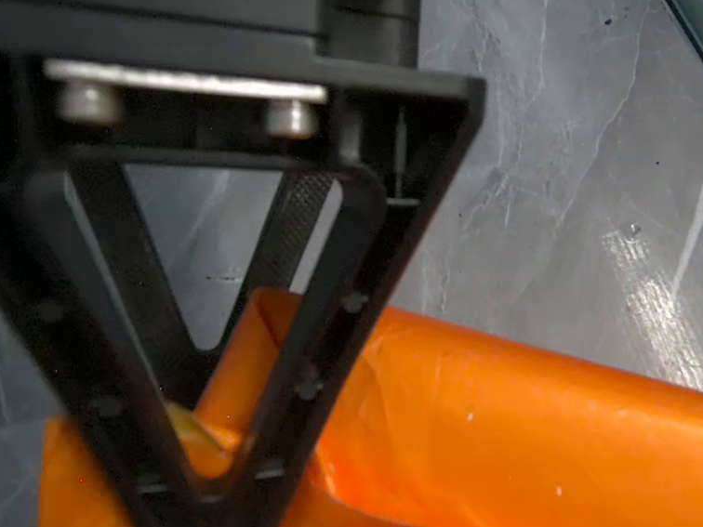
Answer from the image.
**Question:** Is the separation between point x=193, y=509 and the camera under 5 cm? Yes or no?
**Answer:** No

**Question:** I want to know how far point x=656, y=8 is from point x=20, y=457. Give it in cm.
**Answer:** Approx. 33.2 cm

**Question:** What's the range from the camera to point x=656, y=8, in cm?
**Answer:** Approx. 29.1 cm

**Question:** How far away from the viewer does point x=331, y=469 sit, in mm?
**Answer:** Approx. 114 mm

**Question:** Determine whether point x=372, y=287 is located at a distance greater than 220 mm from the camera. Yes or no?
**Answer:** No

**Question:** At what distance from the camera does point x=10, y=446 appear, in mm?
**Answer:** Approx. 263 mm

